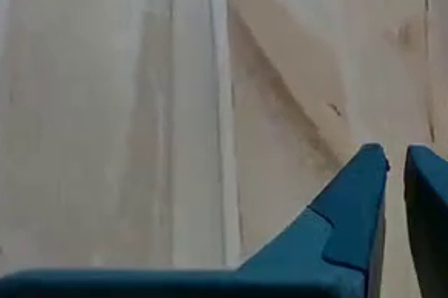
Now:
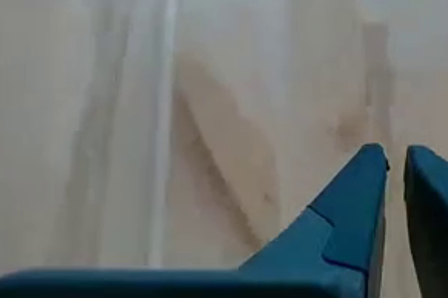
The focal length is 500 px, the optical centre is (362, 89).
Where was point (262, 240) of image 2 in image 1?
[332, 149]
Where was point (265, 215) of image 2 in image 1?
[334, 125]
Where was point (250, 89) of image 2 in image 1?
[305, 1]
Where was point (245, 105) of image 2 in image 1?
[302, 17]
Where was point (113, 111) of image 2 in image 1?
[171, 32]
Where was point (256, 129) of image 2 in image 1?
[315, 41]
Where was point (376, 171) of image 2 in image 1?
on the gripper
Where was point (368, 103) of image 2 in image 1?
[428, 8]
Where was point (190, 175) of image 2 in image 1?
[254, 90]
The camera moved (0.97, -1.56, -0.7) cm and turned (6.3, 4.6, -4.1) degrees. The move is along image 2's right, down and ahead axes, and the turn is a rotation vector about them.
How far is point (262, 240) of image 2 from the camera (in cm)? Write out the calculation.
Same point in image 1: (332, 149)
Lens distortion: small
With the camera's turn undone = (332, 149) rotated by (-6.3, -4.6, 4.1) degrees = (284, 203)
Shift in y = 203 - 240 = -37 px
Pixels from centre = 203 - 89 = 114 px
Depth = (focal length * move down - pixels from centre * move ahead) / shift = (500 * (-1.56) - 114 * (-0.7)) / (-37) = (-780 - (-79.8)) / (-37) = -700.2 / (-37) = 18.9 cm
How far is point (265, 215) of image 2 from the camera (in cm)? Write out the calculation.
Same point in image 1: (334, 125)
Lens distortion: small
With the camera's turn undone = (334, 125) rotated by (-6.3, -4.6, 4.1) degrees = (288, 178)
Shift in y = 178 - 215 = -37 px
Pixels from centre = 178 - 89 = 89 px
Depth = (focal length * move down - pixels from centre * move ahead) / shift = (500 * (-1.56) - 89 * (-0.7)) / (-37) = (-780 - (-62.3)) / (-37) = -717.7 / (-37) = 19.4 cm
